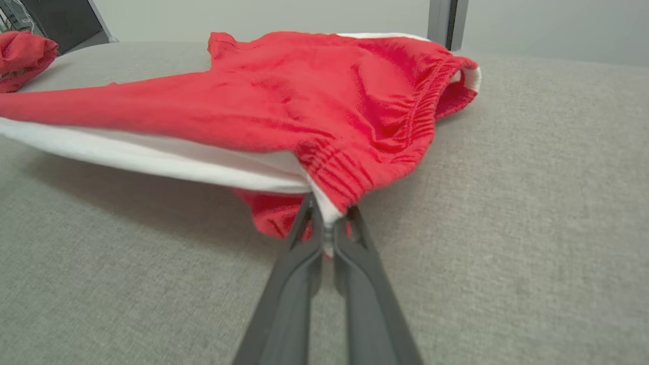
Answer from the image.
Operator: More than 40 centimeters between the camera and the spot at pixel (451,111)?
1. No
2. Yes
Robot: 1
Operator: More than 8 centimeters between the camera and the spot at pixel (475,216)?
1. No
2. Yes
Robot: 2
Operator: More than 30 centimeters between the camera and the spot at pixel (383,118)?
1. No
2. Yes
Robot: 1
Operator: More than 100 centimeters between the camera and the spot at pixel (514,4)?
1. Yes
2. No
Robot: 2
Operator: More than 20 centimeters between the camera and the spot at pixel (163,308)?
1. Yes
2. No
Robot: 2
Operator: More than 40 centimeters between the camera and the spot at pixel (513,141)?
1. Yes
2. No
Robot: 2
